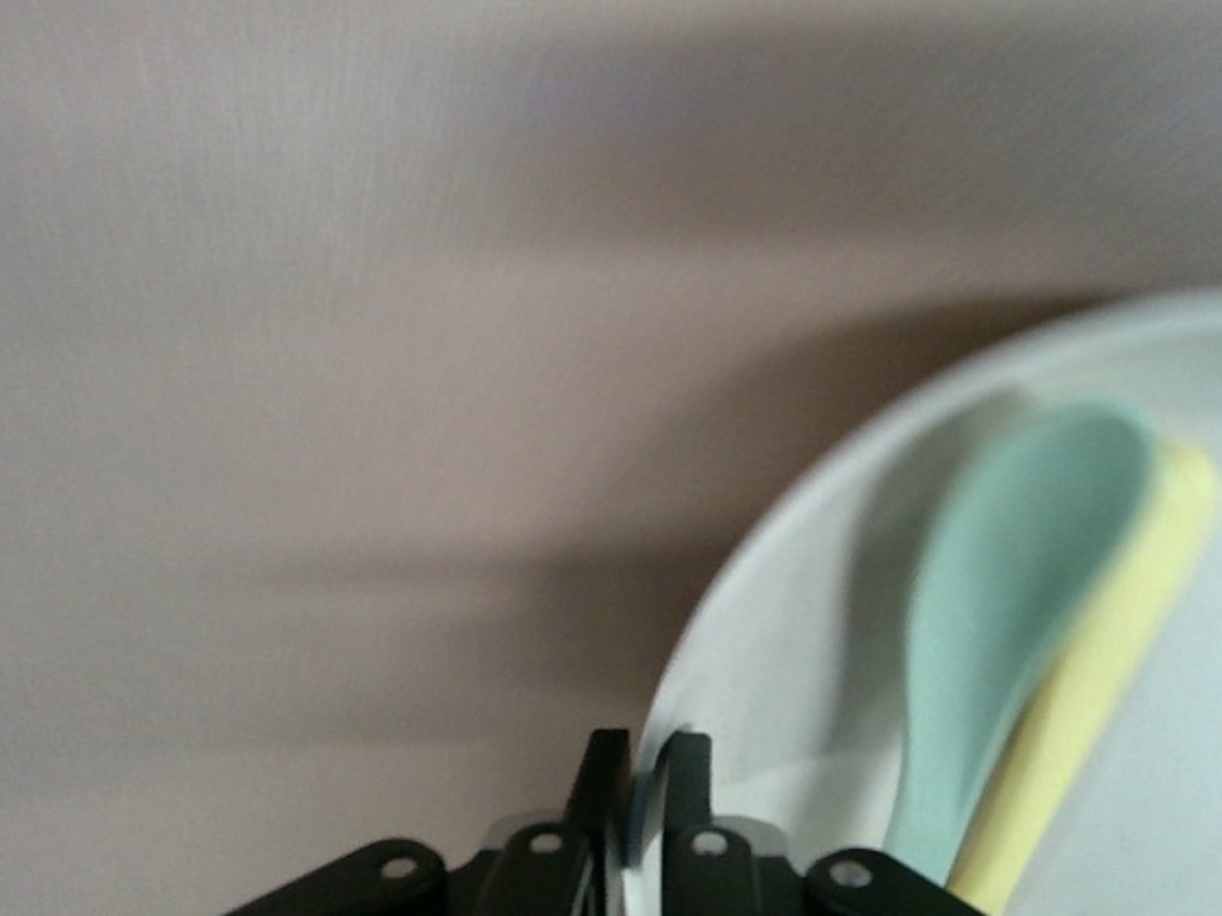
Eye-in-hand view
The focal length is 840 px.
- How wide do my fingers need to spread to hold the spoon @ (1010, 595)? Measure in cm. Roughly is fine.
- 3 cm
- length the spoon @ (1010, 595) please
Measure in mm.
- 85 mm
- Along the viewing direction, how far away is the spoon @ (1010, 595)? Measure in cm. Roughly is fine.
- 16 cm
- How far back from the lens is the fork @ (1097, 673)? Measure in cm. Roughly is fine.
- 17 cm
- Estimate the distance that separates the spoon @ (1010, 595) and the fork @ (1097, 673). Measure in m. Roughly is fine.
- 0.03 m
